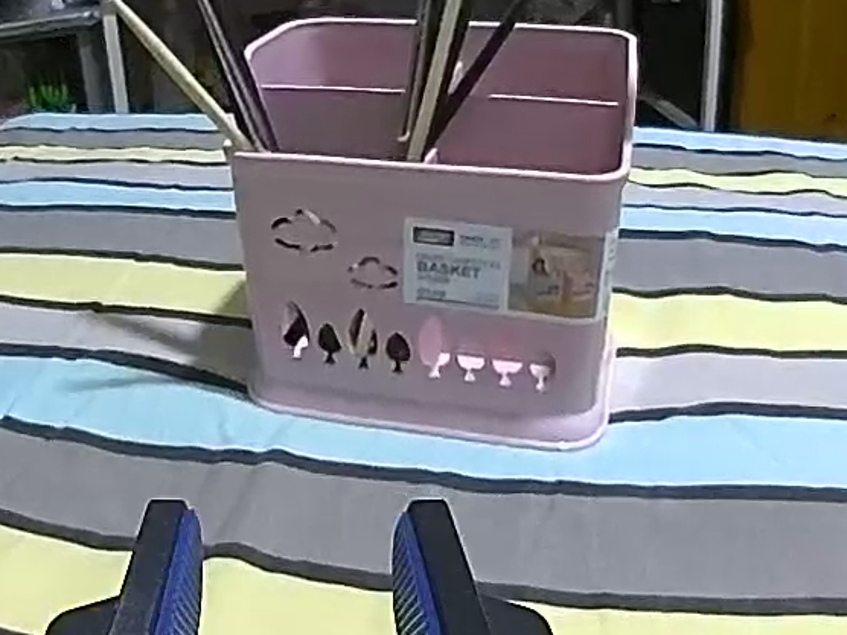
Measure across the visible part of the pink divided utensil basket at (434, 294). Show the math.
Physical size: about 13.7 cm
Edge pixels: (236, 207), (614, 241)
Apparent size = sqrt((614 - 236)^2 + (241 - 207)^2) = 380 px
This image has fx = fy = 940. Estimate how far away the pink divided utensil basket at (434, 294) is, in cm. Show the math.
Distance from the camera = focal length * physical size / apparent size = 940 * 13.7 / 380 = 33.9 cm
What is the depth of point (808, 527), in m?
0.282
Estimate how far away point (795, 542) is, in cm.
27.7
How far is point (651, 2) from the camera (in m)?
1.697
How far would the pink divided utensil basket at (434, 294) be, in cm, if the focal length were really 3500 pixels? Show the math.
Distance from the camera = focal length * physical size / apparent size = 3500 * 13.7 / 380 = 126.2 cm
